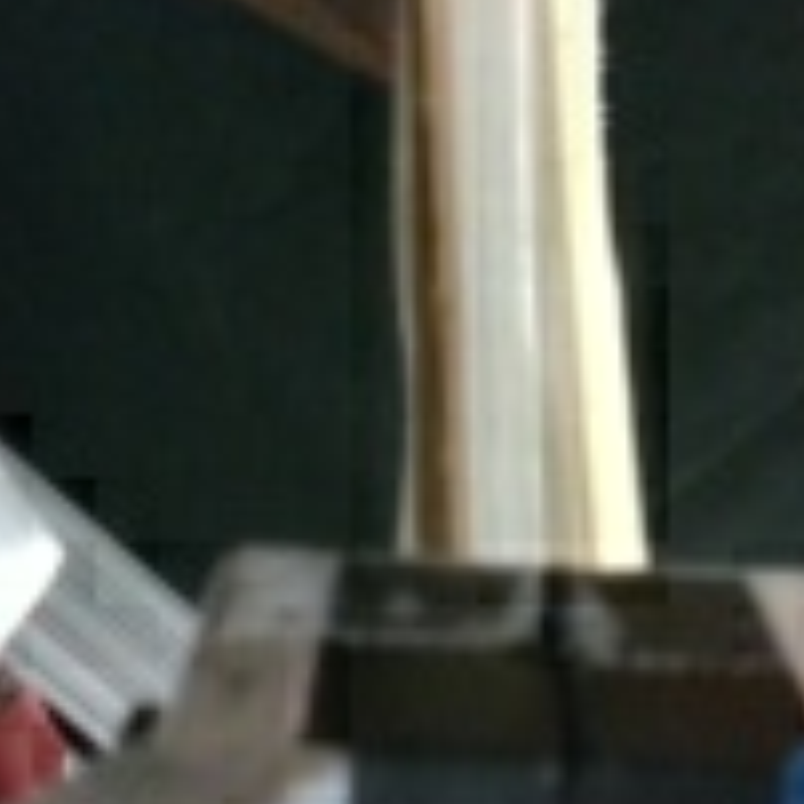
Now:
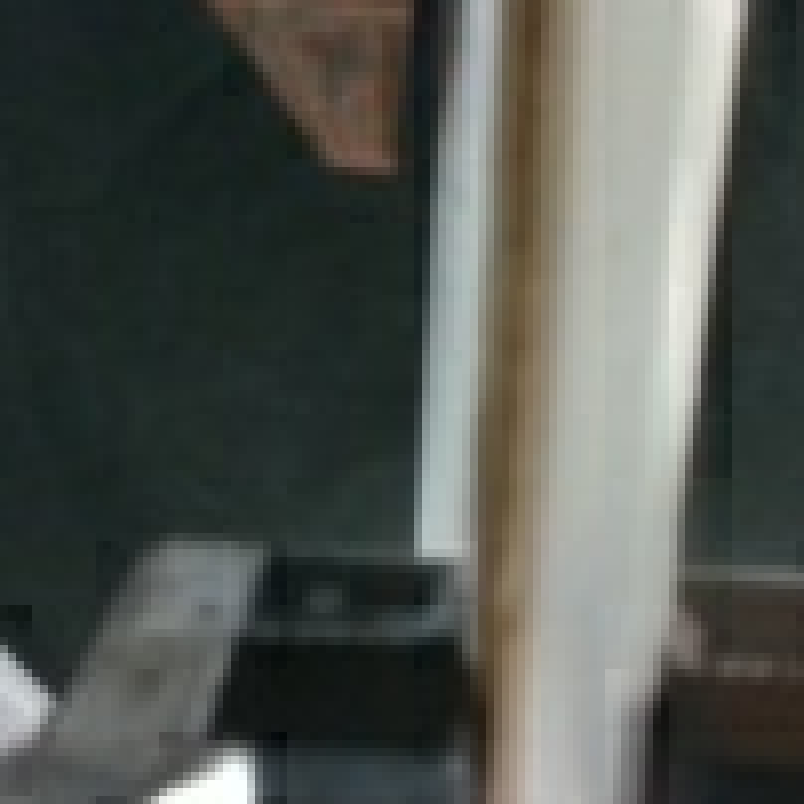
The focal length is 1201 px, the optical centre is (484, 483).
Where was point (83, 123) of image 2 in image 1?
[260, 122]
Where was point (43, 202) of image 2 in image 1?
[232, 207]
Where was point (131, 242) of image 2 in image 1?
[316, 235]
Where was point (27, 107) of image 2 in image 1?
[208, 115]
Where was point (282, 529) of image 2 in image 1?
hidden
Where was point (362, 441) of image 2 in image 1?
hidden
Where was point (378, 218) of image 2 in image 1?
hidden
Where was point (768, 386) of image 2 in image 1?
out of view
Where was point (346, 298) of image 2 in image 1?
hidden
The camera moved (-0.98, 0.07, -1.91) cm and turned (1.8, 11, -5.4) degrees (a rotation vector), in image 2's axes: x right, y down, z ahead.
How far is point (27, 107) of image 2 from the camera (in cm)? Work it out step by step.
Match in image 1: (208, 115)
Lens distortion: too large to triangulate
Depth by eye ≈ 52.2 cm
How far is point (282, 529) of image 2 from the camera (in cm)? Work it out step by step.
Match in image 1: hidden, so can't triangulate
Depth by eye ≈ 57.5 cm
